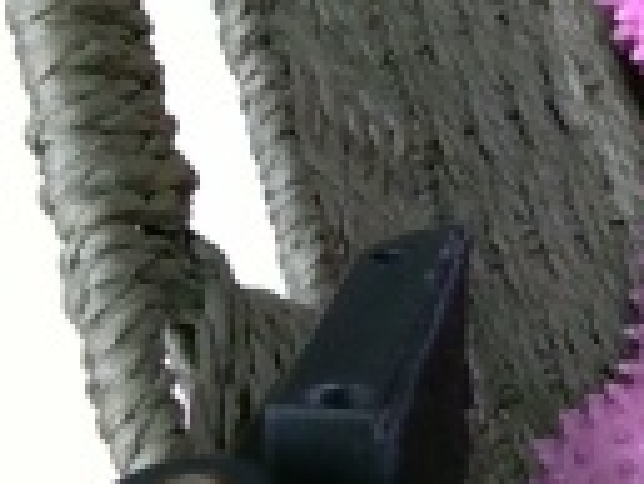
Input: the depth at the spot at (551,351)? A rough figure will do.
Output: 20 centimetres
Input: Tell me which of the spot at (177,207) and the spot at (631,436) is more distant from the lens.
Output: the spot at (631,436)
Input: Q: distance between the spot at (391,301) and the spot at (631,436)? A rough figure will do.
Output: 9 centimetres
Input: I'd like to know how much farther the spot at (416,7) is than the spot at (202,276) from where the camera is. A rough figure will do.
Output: 11 centimetres
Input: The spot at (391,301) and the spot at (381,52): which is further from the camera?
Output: the spot at (381,52)
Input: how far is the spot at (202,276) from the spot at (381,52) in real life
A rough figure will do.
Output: 12 centimetres
